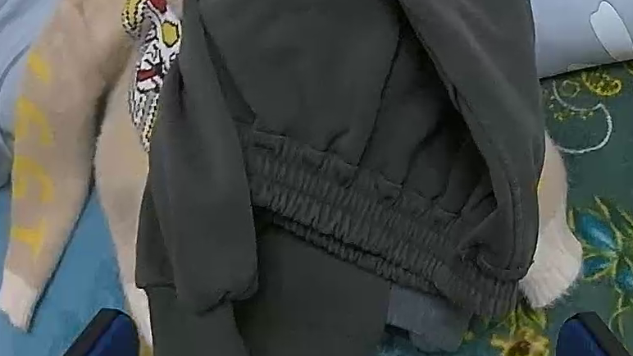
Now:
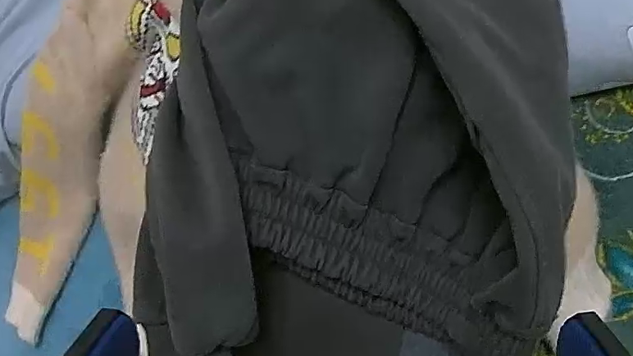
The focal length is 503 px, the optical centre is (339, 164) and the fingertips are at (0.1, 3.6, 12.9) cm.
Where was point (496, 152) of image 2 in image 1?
[475, 111]
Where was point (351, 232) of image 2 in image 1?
[343, 191]
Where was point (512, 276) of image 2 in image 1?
[492, 217]
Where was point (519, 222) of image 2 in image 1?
[496, 170]
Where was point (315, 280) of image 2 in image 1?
[309, 238]
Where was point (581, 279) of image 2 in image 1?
[554, 237]
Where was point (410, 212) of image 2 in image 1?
[397, 171]
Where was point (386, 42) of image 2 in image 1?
[374, 20]
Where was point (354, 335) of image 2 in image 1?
[347, 291]
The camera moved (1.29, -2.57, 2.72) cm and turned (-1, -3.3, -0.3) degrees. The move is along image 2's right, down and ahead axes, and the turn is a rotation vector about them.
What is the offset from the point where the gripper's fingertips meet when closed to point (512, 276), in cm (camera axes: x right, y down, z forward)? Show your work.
Match in image 1: (492, 217)
Lens distortion: small
Corrected for the turn = (492, 217) rotated by (1, 3.3, 0.3) degrees = (524, 210)
Parallax in y = 210 − 276 = -66 px
Pixels from centre = 210 − 164 = 46 px
Depth = (focal length × move down − pixels from centre × move ahead) / parallax = (503 × (-2.57) − 46 × 2.72) / (-66) = (-1292.71 − 125.12) / (-66) = -1417.83 / (-66) = 21.5 cm
Right of the camera ≈ 7.8 cm
Down from the camera ≈ 5.1 cm
From the fingertips = (right, down, depth) − fingertips = (7.8, 5.1, 21.5) − (0.1, 3.6, 12.9) = (7.7, 1.5, 8.6) cm
Between the fingers? no
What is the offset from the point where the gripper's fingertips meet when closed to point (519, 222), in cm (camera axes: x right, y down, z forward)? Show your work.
Match in image 1: (496, 170)
Lens distortion: small
Corrected for the turn = (496, 170) rotated by (1, 3.3, 0.3) degrees = (528, 162)
Parallax in y = 162 − 222 = -60 px
Pixels from centre = 162 − 164 = -2 px
Depth = (focal length × move down − pixels from centre × move ahead) / parallax = (503 × (-2.57) − (-2) × 2.72) / (-60) = (-1292.71 − (-5.44)) / (-60) = -1287.27 / (-60) = 21.5 cm
Right of the camera ≈ 8.1 cm
Down from the camera ≈ 2.6 cm
From the fingertips = (right, down, depth) − fingertips = (8.1, 2.6, 21.5) − (0.1, 3.6, 12.9) = (8.0, -1.0, 8.6) cm
Between the fingers? no
